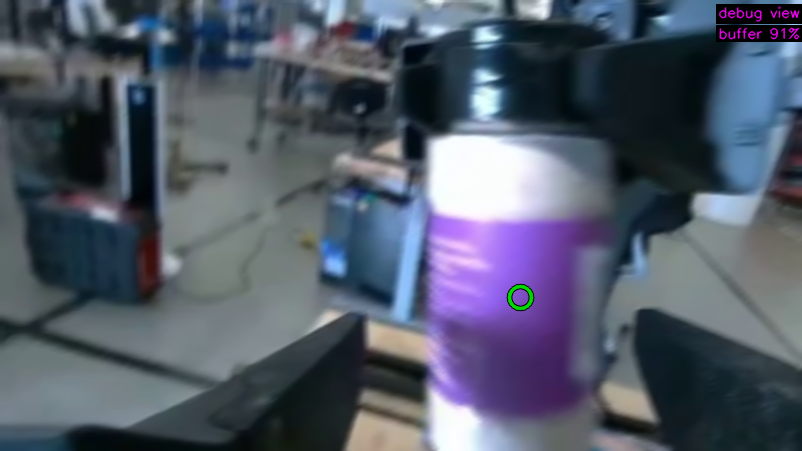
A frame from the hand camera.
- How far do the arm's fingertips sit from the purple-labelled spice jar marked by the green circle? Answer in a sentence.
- It measures 0.01m.
